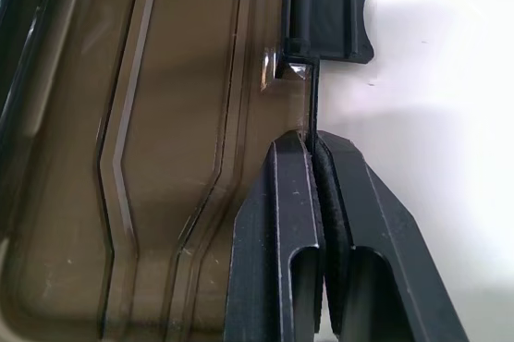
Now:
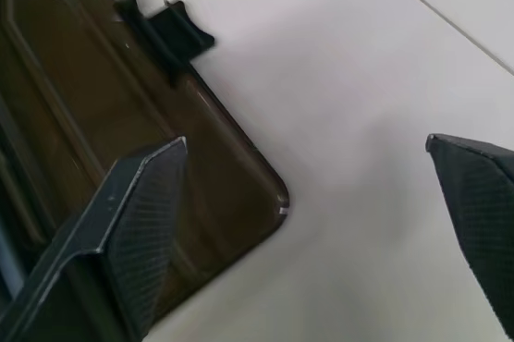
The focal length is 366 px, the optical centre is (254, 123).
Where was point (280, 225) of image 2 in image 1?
hidden
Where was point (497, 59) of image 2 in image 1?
out of view
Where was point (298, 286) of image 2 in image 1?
hidden
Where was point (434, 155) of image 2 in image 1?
on the gripper
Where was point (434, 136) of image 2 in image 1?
on the gripper
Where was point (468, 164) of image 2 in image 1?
on the gripper
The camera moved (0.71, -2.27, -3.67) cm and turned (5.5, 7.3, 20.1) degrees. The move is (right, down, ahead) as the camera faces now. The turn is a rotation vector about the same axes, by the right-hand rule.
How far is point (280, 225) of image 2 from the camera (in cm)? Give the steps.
In image 1: hidden, so can't triangulate
Depth ≈ 13.6 cm
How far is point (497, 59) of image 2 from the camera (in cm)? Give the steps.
In image 1: out of view, so can't triangulate
Depth ≈ 18.1 cm
